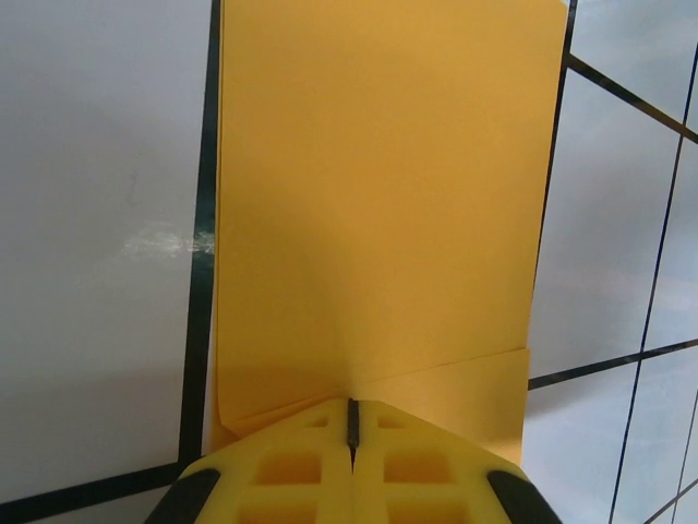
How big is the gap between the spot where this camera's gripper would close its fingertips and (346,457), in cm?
2.7

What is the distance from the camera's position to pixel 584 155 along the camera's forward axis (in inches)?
5.45

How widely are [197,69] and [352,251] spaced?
1.72 inches

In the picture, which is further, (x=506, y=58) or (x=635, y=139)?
(x=635, y=139)

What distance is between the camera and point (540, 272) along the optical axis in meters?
0.134

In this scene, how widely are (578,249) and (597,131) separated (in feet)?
0.129

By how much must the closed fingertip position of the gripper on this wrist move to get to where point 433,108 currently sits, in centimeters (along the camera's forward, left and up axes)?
(0.3, -1.8, 6.9)

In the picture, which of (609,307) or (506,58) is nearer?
(506,58)

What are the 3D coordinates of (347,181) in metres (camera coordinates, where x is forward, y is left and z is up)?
(0.087, 0.000, 0.017)

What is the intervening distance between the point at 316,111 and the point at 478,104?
4.7 cm

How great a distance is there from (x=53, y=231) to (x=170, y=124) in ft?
0.074

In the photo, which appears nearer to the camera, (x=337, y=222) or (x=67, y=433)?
(x=67, y=433)

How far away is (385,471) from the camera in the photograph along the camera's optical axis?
2.79 inches

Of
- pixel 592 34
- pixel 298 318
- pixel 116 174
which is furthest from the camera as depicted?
pixel 592 34

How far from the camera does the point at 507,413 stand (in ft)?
0.435

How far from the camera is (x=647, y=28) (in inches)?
5.94

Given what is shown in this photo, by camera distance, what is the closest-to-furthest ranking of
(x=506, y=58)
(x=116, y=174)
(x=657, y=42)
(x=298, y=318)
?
(x=116, y=174) < (x=298, y=318) < (x=506, y=58) < (x=657, y=42)

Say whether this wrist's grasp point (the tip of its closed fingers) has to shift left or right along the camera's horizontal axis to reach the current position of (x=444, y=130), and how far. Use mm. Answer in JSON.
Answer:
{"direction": "right", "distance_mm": 21}

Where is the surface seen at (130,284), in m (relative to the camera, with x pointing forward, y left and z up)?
(0.066, 0.033, -0.003)

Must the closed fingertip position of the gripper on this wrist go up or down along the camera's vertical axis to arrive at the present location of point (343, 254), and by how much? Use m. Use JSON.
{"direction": "up", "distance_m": 0.036}

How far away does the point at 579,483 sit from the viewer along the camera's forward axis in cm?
17.5

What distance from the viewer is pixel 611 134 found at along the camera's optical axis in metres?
0.147

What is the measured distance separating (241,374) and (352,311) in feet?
0.087

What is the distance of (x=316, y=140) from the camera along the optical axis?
0.081 metres

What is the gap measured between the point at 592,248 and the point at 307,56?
12.4 centimetres

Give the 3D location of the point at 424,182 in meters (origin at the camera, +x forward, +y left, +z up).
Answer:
(0.099, -0.018, 0.019)

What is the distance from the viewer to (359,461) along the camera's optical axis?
67mm
